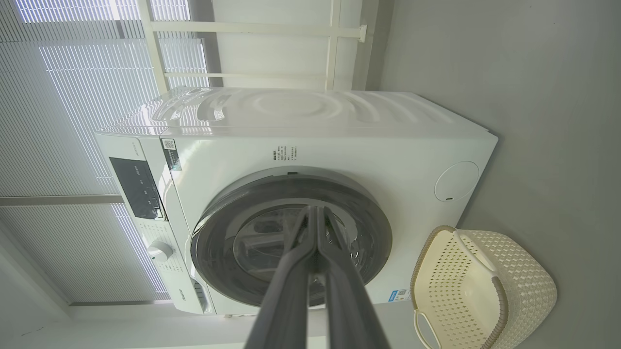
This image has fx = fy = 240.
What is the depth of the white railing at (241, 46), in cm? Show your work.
Real size ≈ 89.0 cm
Edge pixels: (147, 46), (336, 46)
Apparent size = 336 - 147 = 189 px
Depth = focal length × real size / apparent size = 240 × 89.0 / 189 = 113.0 cm
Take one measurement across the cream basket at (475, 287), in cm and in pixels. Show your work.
Real size ≈ 30.4 cm
Edge pixels: (410, 287), (555, 287)
Apparent size = 555 - 410 = 145 px
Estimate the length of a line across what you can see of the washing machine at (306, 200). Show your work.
Real size ≈ 79.5 cm
Edge pixels: (124, 200), (467, 200)
Apparent size = 467 - 124 = 343 px
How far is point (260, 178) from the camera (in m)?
0.47
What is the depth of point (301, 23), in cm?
120.4
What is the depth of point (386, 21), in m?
1.03
